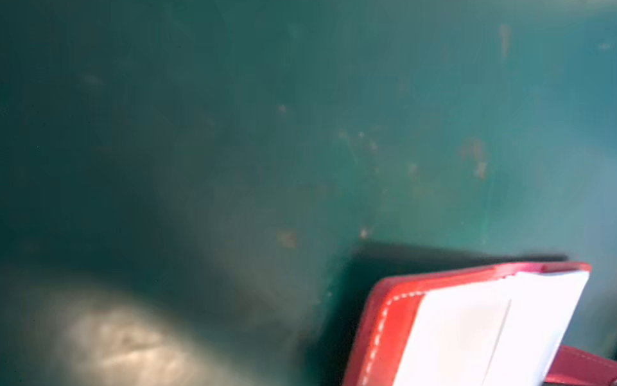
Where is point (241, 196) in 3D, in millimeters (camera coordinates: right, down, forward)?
(-9, 1, 63)

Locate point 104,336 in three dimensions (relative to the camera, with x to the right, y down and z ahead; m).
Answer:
(-0.026, 0.017, 0.056)

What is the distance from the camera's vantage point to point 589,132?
14.5cm

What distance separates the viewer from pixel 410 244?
0.09 metres

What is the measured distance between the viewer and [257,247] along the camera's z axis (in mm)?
67

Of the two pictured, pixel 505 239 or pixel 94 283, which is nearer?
pixel 94 283

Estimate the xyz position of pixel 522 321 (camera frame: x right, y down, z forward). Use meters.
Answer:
(0.072, 0.040, 0.134)

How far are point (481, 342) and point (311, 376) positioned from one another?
0.194 feet

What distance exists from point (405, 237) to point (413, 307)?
0.01 metres

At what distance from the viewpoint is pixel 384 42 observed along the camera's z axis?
7.2 centimetres

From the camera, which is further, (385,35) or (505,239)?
(505,239)

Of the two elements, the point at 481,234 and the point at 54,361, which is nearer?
the point at 54,361

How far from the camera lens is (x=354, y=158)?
2.96 inches

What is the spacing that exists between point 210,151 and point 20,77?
0.066 feet

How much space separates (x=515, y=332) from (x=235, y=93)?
0.12 meters

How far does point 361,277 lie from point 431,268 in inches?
1.01

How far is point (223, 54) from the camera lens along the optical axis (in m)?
0.06

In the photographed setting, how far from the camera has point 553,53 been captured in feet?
0.36

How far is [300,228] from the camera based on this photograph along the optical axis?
0.07 metres

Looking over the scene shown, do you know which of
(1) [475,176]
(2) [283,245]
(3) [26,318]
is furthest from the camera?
(1) [475,176]

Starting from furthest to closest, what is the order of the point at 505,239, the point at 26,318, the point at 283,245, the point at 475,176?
the point at 505,239 > the point at 475,176 > the point at 283,245 > the point at 26,318

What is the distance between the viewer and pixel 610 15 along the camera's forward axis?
4.95 inches
